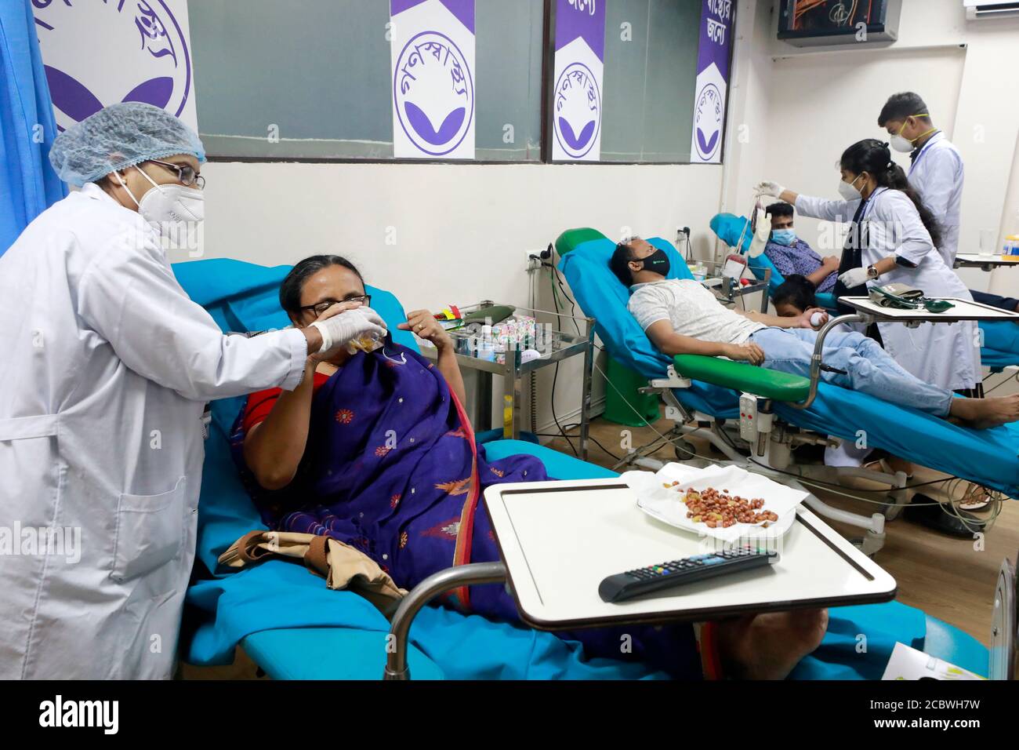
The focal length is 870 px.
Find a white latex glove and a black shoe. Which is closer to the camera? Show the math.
White latex glove: at (349, 328), depth ≈ 148.9 cm
Black shoe: at (941, 518), depth ≈ 243.8 cm
Depths: 148.9 < 243.8
Closer: white latex glove
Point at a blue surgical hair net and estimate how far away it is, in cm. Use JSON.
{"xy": [119, 141], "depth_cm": 135.3}
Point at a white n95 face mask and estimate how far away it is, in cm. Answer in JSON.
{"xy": [172, 211], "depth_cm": 140.1}
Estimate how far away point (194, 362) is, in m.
1.27
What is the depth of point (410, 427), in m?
1.63
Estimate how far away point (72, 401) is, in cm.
124.0
